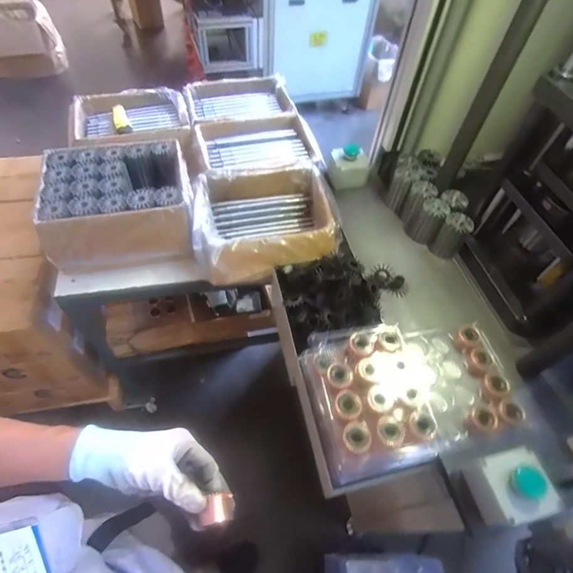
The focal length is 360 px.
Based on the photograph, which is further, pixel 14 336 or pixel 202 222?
pixel 14 336

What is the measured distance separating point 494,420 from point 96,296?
804 mm

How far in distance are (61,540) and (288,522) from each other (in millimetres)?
1225

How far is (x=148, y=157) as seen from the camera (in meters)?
0.83

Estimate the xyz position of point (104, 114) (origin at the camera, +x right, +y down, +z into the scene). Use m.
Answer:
(-0.518, -0.490, 1.033)

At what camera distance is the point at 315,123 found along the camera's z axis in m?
2.71

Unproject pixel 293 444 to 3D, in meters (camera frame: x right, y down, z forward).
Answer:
(0.026, 0.625, 1.439)

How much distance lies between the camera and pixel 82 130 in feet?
3.24

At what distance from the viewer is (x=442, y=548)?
1123 millimetres

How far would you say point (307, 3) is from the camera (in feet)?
6.92

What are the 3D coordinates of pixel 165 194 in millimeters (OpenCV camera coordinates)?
(-247, -188, 738)

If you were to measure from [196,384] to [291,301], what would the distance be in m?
0.91

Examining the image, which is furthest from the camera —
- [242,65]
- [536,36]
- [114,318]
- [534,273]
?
[242,65]

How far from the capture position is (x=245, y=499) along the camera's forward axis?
1.41 metres

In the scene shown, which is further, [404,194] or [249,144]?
[249,144]

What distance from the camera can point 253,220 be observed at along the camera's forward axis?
883 millimetres

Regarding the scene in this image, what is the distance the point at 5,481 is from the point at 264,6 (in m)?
2.41

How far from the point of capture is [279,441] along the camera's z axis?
4.758 ft

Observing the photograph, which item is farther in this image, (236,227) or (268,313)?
(268,313)

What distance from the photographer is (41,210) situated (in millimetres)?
694

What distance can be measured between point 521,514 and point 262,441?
113.4 cm

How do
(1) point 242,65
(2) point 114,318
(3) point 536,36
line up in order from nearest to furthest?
1. (3) point 536,36
2. (2) point 114,318
3. (1) point 242,65

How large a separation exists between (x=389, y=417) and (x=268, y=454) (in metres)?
1.08
